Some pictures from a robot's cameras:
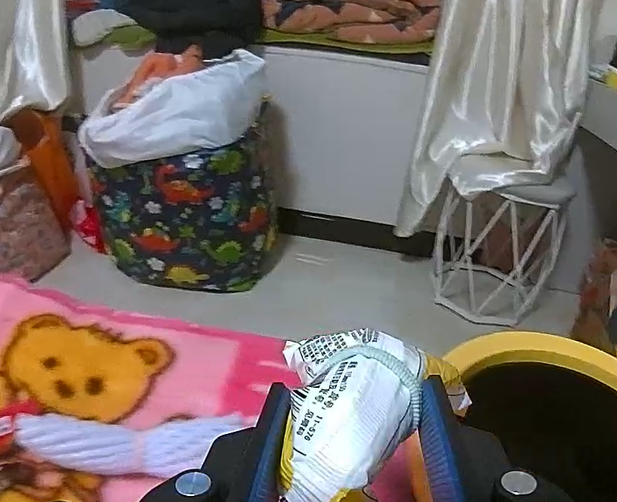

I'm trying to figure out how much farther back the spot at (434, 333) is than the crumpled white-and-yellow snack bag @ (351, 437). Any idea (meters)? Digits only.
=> 1.15
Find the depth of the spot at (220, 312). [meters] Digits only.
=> 1.24
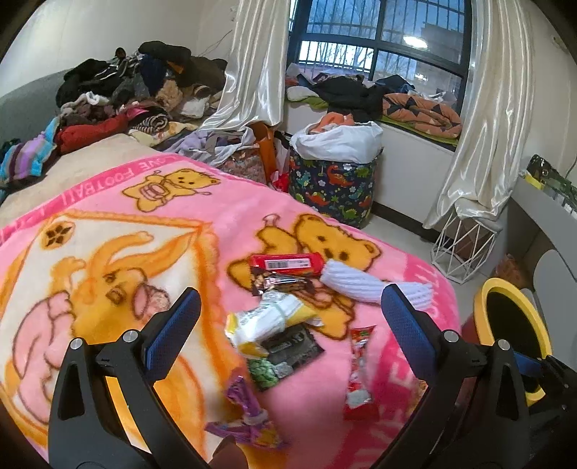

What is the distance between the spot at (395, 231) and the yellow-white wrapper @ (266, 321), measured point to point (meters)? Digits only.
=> 1.44
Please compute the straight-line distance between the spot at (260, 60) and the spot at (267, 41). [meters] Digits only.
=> 0.18
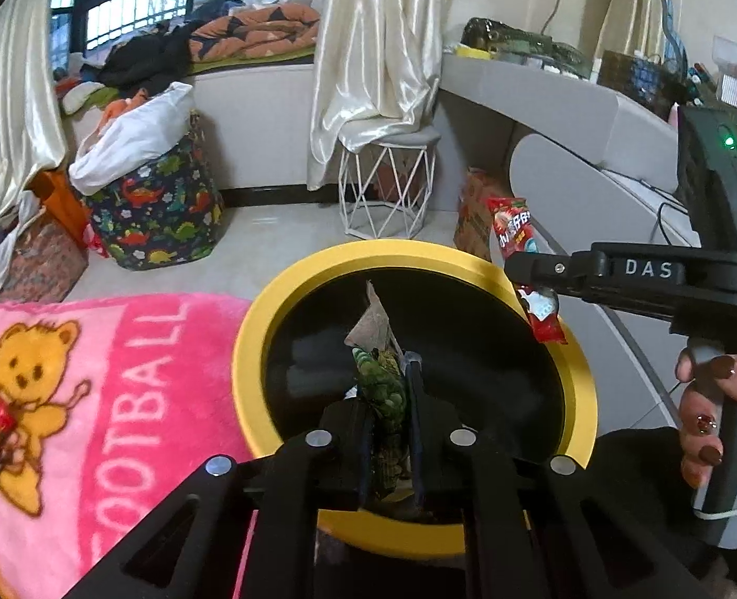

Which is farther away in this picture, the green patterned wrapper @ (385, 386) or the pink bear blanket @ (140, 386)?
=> pink bear blanket
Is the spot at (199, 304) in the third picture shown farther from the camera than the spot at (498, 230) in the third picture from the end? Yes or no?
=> No.
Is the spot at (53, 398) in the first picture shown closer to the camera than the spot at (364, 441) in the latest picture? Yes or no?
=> No.
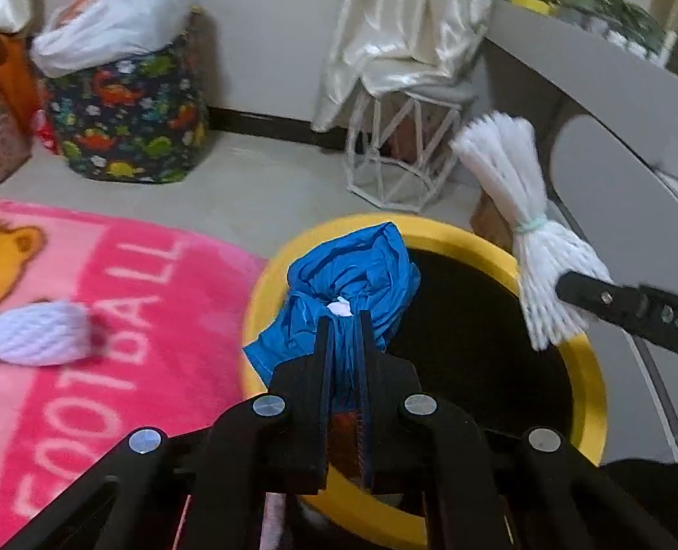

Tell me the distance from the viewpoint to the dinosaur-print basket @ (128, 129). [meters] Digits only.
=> 0.94
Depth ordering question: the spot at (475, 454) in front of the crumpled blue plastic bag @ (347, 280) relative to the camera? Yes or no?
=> Yes.
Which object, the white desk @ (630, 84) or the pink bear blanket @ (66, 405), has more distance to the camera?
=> white desk
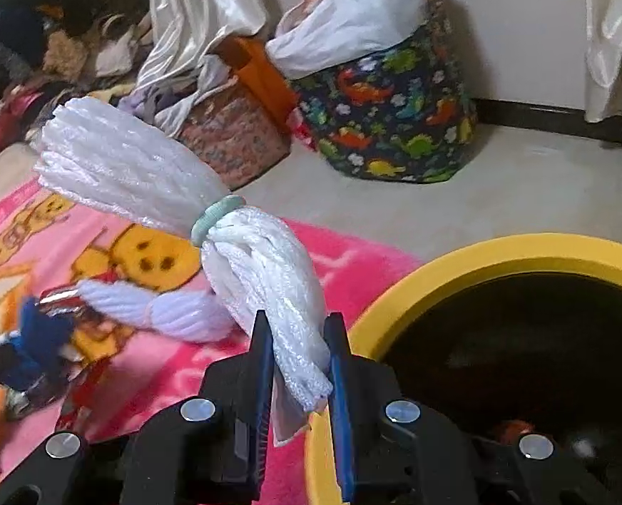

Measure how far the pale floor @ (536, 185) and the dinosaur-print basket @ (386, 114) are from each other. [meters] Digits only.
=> 0.48
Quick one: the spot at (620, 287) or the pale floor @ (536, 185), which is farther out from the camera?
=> pale floor @ (536, 185)
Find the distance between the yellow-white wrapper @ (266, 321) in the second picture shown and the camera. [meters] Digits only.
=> 0.16
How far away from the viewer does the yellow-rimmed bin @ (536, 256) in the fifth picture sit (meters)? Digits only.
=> 0.28
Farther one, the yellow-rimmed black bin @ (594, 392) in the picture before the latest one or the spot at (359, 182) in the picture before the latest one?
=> spot at (359, 182) in the picture before the latest one
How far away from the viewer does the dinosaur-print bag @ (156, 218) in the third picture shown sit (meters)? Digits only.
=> 0.88
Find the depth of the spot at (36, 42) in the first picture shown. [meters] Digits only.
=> 1.30
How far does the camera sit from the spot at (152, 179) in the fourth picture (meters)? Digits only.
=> 1.10
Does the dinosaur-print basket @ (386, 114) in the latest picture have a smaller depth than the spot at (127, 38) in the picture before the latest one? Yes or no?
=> No.
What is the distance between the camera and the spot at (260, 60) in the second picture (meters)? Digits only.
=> 1.28
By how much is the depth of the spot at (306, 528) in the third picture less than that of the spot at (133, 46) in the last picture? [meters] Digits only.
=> 1.51
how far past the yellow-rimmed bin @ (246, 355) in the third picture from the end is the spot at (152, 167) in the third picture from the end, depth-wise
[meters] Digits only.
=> 0.56
